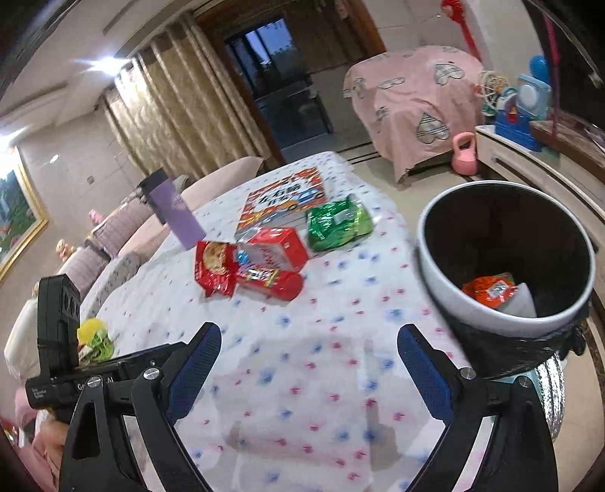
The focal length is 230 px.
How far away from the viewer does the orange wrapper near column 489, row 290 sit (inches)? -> 8.3 in
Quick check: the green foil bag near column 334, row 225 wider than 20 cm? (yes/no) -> no
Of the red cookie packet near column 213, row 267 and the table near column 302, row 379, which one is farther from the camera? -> the red cookie packet
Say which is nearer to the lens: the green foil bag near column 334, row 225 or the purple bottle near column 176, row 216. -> the green foil bag
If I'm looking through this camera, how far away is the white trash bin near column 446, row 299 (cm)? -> 15.6 cm
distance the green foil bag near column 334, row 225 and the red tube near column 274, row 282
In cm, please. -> 10.1 cm
